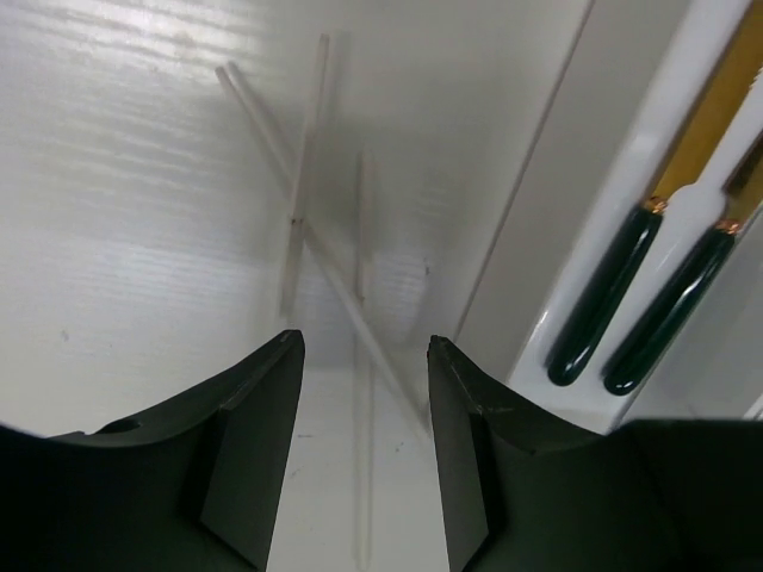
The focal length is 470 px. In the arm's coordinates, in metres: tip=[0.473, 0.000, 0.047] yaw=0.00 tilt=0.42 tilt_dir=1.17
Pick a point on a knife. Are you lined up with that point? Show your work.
Knife: at (669, 310)
Where the gripper would land: (352, 296)
Error right in the picture: about 0.130 m
Error up in the picture: about -0.012 m
Picture right, in the arm's axes = (cos(yaw), sin(yaw)) = (cos(0.00), sin(0.00)) = (1.000, 0.000)
Picture up, in the arm's axes = (-sin(yaw), cos(yaw)) = (0.000, 1.000)
Move = error right * picture right + error up * picture up = 0.130 * (1.000, 0.000) + (-0.012) * (0.000, 1.000) = (0.130, -0.012) m
Goal = tip + move = (0.473, 0.000) + (0.130, -0.012) = (0.603, -0.012) m
Length of the move = sqrt(0.130^2 + (-0.012)^2) = 0.131 m
Lined up (within 0.02 m)? 0.131 >= 0.02, so no
